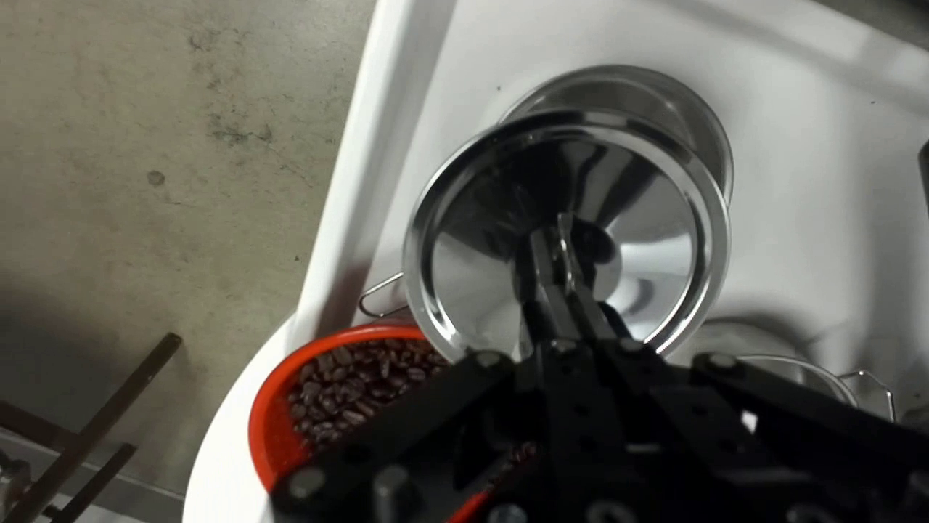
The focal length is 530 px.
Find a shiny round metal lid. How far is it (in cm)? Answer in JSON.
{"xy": [591, 164], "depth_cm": 17.5}
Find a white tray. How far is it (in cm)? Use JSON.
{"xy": [811, 84], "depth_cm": 20.7}
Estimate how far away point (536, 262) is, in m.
0.175
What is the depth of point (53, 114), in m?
1.077
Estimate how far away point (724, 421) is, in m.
0.096
